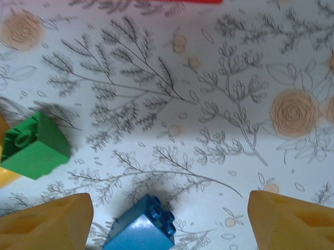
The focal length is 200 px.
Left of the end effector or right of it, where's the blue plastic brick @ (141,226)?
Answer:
left
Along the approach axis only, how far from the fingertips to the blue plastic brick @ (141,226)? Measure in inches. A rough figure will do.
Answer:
1 in
